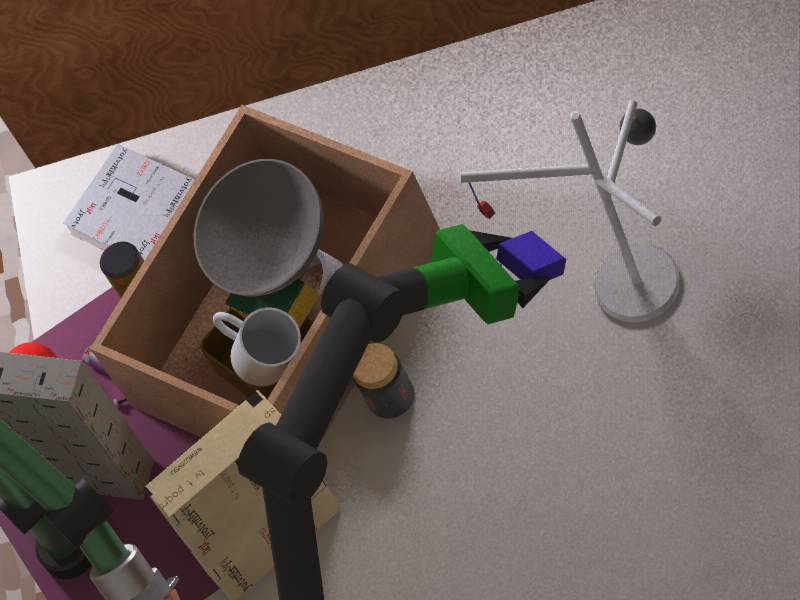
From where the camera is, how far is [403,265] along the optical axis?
13.533 feet

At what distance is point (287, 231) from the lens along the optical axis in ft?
13.431

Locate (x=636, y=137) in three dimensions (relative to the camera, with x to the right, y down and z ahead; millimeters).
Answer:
(289, -199, 3953)

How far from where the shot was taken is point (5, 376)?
3907mm

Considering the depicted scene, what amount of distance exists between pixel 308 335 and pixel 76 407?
302 mm

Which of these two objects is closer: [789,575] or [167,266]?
[789,575]

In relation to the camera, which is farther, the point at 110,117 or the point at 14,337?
the point at 14,337

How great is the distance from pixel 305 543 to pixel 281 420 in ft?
0.491

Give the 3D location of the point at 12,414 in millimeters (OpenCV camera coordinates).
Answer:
(-473, 140, 3950)

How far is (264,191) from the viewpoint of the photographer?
4.113m

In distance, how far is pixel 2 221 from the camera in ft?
17.007

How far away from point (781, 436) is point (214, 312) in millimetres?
771

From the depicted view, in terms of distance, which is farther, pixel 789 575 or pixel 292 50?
pixel 292 50

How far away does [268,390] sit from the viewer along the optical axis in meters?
4.092

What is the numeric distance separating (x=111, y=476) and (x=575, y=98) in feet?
2.583

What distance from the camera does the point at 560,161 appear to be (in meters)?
4.208

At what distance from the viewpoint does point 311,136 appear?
13.482 ft

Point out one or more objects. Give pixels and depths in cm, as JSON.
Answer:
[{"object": "mug", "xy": [261, 344], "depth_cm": 405.0}, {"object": "bowl", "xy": [258, 228], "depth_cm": 411.4}]
